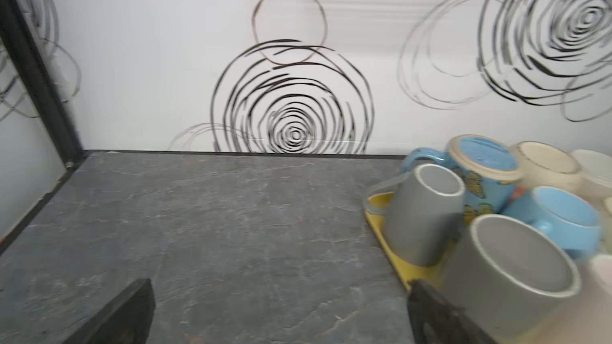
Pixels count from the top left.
Relative to the yellow tray at x=402, y=269, the gripper is on the left.
The answer for where the butterfly mug at x=478, y=158 is vertically in the image relative to the yellow tray at x=402, y=269 is up.
Direction to move the gripper sideways, toward the butterfly mug at x=478, y=158: right.
